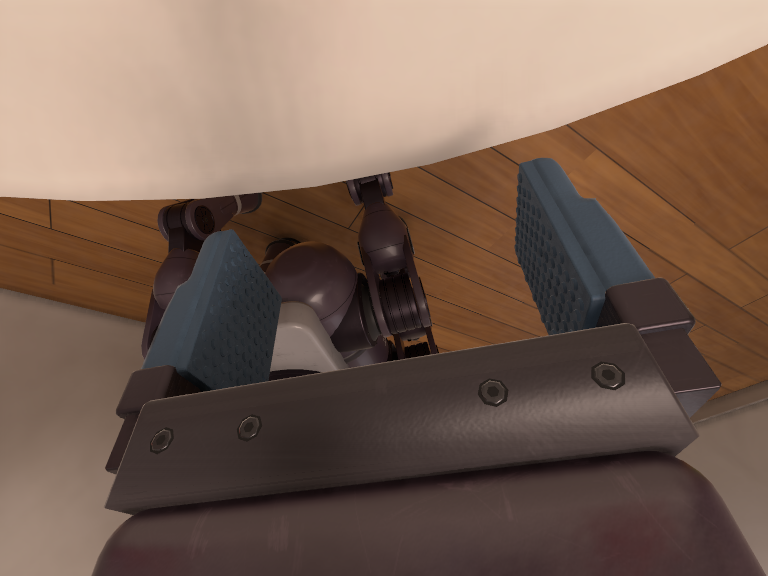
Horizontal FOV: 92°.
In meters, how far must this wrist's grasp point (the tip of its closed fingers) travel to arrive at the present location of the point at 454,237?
1.101

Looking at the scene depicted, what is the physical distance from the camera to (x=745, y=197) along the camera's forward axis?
113.5cm

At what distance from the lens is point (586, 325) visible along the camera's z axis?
0.083 metres

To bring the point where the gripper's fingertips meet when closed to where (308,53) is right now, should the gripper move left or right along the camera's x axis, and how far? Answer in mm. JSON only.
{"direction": "left", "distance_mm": 24}

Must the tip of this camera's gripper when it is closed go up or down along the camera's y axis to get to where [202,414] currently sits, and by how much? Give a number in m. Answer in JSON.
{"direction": "down", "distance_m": 0.041}

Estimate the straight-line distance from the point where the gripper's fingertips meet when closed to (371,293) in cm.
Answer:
46.5

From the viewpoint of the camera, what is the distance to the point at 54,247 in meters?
1.145

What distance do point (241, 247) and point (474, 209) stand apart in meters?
1.065

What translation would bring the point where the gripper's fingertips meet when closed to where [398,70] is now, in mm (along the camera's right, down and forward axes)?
(6, -57, -4)

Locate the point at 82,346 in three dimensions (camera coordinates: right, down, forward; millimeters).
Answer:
(-1043, 202, 1293)

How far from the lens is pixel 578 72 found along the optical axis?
12.9 centimetres

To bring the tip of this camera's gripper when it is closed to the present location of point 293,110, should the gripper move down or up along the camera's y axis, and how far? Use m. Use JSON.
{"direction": "up", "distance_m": 0.047}

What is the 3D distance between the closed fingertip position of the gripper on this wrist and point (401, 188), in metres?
0.956

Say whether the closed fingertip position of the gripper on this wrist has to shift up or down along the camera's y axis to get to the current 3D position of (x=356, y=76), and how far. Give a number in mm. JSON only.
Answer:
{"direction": "up", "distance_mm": 55}

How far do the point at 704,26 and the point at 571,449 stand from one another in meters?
0.148

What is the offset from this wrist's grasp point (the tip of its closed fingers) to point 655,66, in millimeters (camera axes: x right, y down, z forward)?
(96, -61, 0)

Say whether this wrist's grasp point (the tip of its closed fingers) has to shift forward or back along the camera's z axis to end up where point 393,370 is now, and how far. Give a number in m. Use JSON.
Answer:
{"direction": "back", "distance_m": 0.062}

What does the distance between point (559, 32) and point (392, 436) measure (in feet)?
0.438

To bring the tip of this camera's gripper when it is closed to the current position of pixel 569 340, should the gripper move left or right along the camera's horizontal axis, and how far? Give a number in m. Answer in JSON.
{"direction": "right", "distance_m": 0.032}

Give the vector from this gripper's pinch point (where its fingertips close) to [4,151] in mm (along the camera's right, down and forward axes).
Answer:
(-142, -35, 10)
